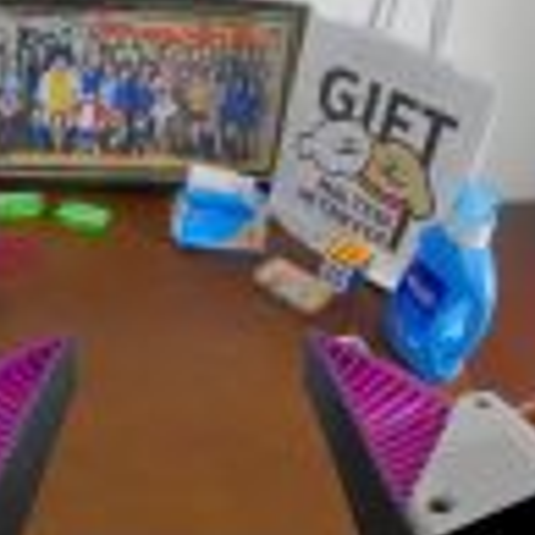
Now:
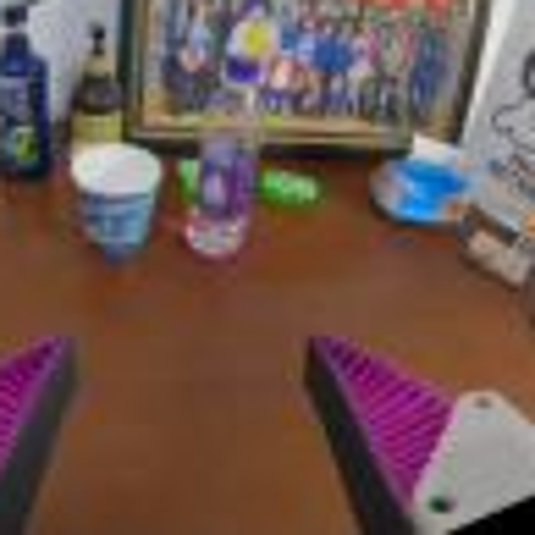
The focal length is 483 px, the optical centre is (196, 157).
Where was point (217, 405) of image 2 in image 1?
out of view
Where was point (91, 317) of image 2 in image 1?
out of view
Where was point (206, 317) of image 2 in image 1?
out of view
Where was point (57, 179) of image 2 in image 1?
out of view
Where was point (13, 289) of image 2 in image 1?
out of view
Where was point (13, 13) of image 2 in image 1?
out of view
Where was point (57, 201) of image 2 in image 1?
out of view
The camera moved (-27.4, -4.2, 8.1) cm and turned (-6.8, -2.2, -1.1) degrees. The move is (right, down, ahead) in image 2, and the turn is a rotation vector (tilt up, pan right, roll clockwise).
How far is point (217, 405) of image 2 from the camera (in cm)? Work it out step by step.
Same point in image 1: out of view, so can't triangulate
Depth by eye ≈ 39.5 cm
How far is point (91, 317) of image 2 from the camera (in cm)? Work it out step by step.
Same point in image 1: out of view, so can't triangulate
Depth by eye ≈ 46.1 cm
